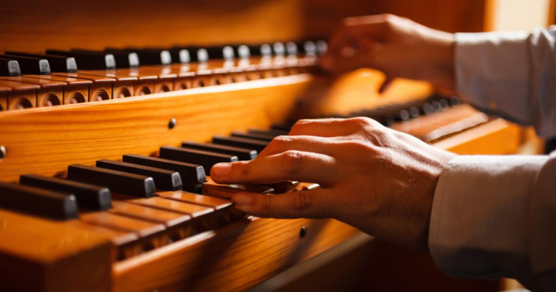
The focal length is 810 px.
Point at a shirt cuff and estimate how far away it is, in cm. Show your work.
Position in the image: (482, 214)
Endpoints: (456, 276), (506, 155)
Size in the image = sqrt((506 - 456)^2 + (276 - 155)^2) = 131 px
Actual size: about 10.0 cm
Distance = focal length * actual size / size in the image = 810 * 10.0 / 131 = 61.8 cm
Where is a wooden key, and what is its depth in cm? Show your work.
Position in the image: (72, 187)
Endpoints: (20, 176), (110, 202)
Size in the image = sqrt((110 - 20)^2 + (202 - 176)^2) = 94 px
Actual size: about 6.2 cm
Distance = focal length * actual size / size in the image = 810 * 6.2 / 94 = 53.4 cm
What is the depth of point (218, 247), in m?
0.551
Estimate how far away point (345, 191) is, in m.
0.596
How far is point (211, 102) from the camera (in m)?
0.759
